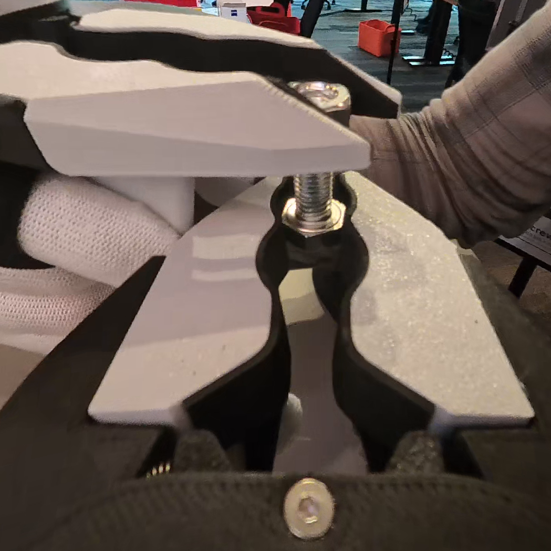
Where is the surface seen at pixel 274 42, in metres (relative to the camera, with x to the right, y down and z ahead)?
(0.000, -0.056, 0.095)

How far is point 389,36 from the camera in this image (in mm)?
3730

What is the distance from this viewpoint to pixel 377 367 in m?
0.071

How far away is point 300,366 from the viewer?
1.044ft

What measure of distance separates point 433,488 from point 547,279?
6.629ft

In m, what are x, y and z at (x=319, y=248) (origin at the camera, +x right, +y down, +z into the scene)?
(0.012, -0.008, 0.108)

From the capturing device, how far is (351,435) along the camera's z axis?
0.928 ft

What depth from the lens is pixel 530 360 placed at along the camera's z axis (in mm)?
70

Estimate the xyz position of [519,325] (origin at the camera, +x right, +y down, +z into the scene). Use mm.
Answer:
(45, 9, 75)

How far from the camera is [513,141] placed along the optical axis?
26.4cm

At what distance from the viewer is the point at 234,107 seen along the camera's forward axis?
3.03 inches

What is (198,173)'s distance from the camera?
83mm

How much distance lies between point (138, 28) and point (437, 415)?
0.384 ft

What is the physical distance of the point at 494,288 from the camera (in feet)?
0.271
